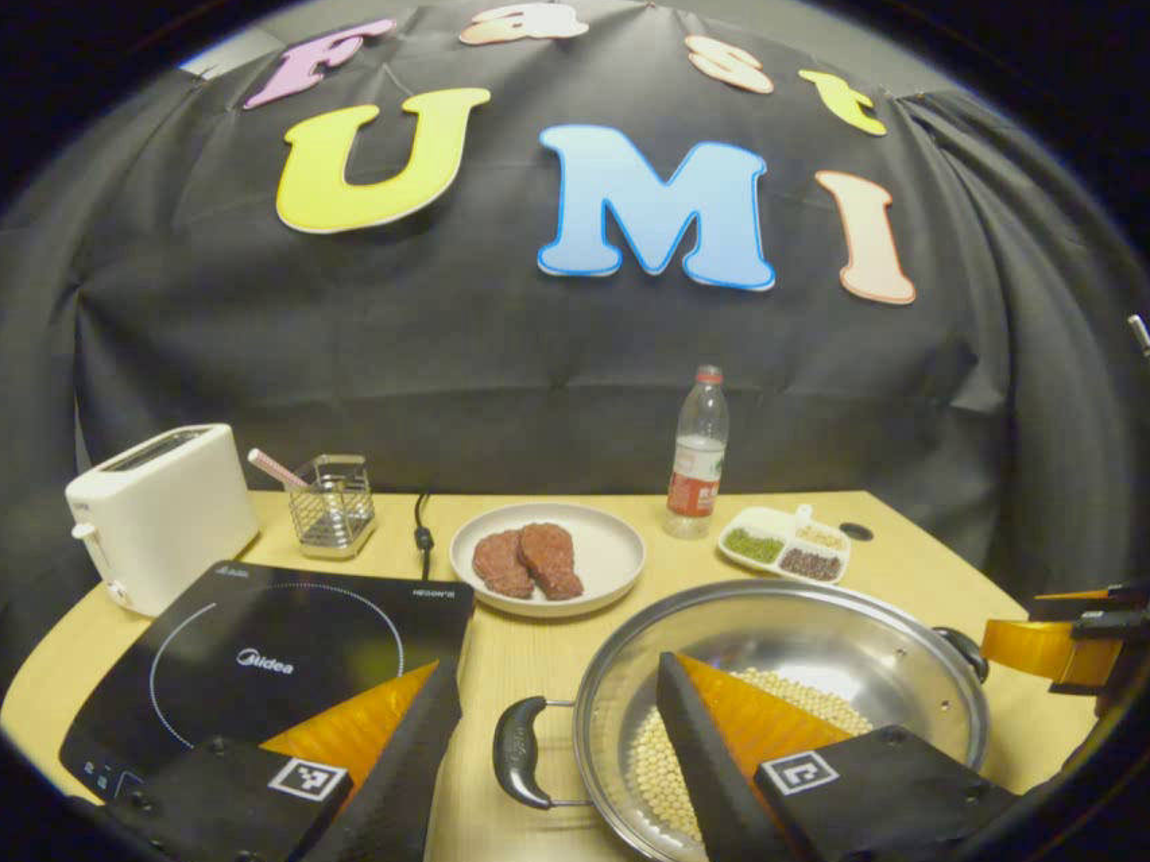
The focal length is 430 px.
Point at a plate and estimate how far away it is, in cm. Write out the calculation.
Pixel: (604, 537)
Edges: (450, 559), (645, 559)
Size in the image = 645 - 450 = 195 px
Real size ~ 21.0 cm
Distance from the camera = focal length * real size / size in the image = 430 * 21.0 / 195 = 46.3 cm
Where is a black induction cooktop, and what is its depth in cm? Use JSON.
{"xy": [274, 642], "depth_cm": 25.3}
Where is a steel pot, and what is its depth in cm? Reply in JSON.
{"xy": [808, 631], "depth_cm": 28.0}
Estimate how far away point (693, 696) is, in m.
0.11
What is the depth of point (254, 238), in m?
0.45
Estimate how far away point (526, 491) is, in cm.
65.6
